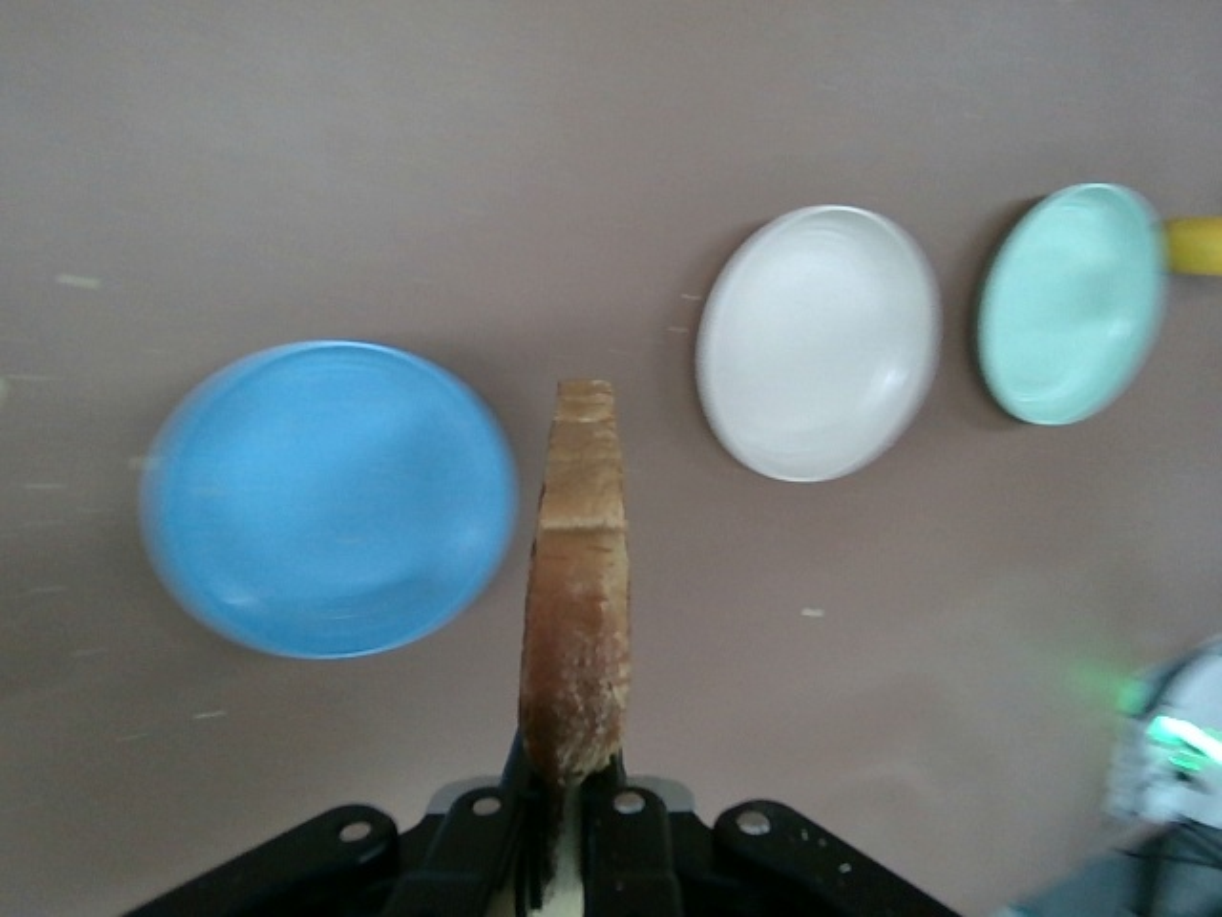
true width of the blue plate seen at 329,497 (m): 0.217
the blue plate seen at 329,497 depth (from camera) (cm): 45.5
